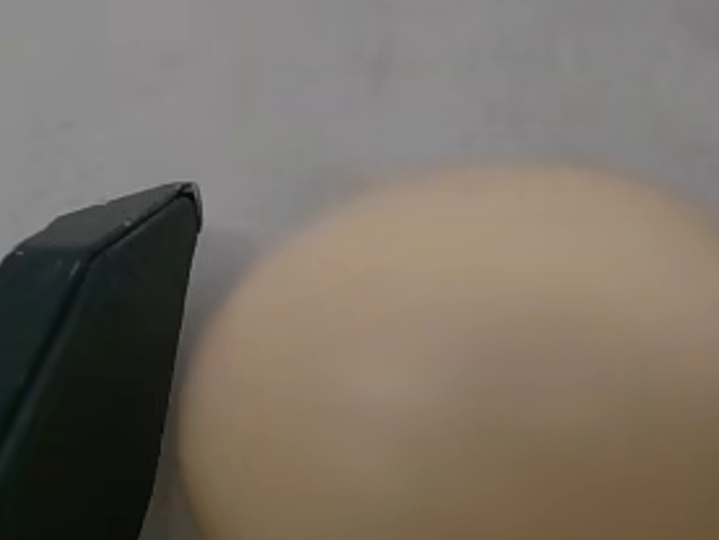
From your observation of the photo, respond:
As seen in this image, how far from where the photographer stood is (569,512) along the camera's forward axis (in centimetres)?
7.0

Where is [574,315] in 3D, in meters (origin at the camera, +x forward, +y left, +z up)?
(0.070, -0.015, -0.003)

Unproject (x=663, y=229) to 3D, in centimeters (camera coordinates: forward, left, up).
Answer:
(7.7, -2.3, 0.3)

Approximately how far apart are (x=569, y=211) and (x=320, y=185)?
0.042 meters

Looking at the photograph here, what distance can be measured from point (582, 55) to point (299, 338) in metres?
0.066

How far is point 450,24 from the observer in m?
0.124

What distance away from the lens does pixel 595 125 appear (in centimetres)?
11.6

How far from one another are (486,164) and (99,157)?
43mm

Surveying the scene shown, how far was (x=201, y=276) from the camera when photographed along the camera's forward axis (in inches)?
4.24

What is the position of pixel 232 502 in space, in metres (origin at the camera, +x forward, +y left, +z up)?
(0.076, 0.009, -0.016)

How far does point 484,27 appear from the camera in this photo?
12.4 cm

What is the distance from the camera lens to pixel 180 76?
12.0 centimetres

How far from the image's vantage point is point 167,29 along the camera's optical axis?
123mm

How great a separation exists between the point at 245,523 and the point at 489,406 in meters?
0.020

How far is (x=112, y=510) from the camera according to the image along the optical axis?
8.0cm

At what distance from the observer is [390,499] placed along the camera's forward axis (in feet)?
0.229

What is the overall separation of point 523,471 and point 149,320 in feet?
0.117
